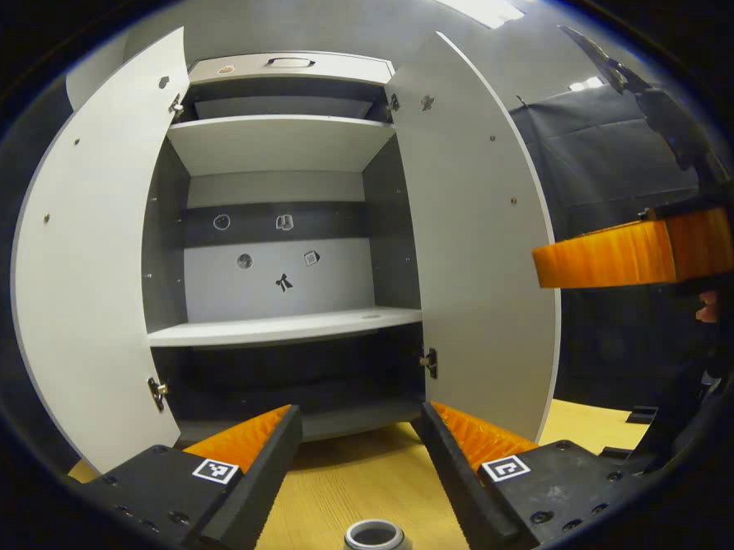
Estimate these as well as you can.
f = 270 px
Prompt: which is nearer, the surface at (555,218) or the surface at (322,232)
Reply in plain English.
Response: Checking the surface at (555,218) against the surface at (322,232), the one with less depth is the surface at (322,232).

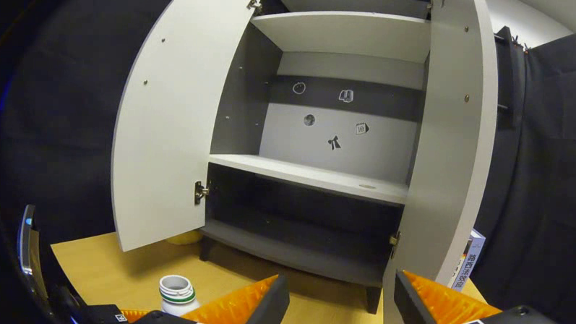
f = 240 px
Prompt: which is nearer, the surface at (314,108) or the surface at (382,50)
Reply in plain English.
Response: Checking the surface at (314,108) against the surface at (382,50), the one with less depth is the surface at (382,50).

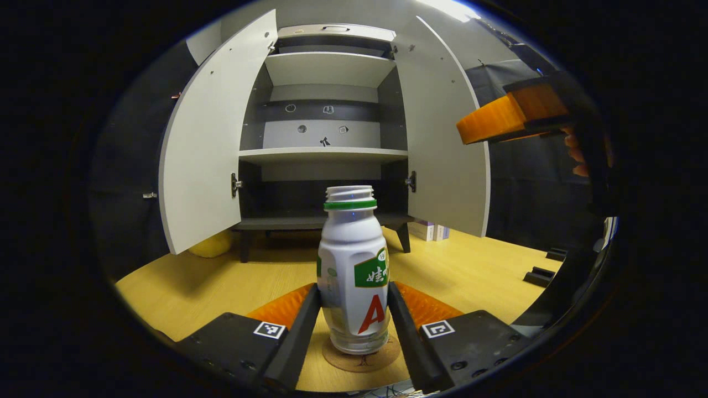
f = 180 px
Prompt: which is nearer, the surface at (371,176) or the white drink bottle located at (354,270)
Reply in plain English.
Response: Checking the surface at (371,176) against the white drink bottle located at (354,270), the one with less depth is the white drink bottle located at (354,270).

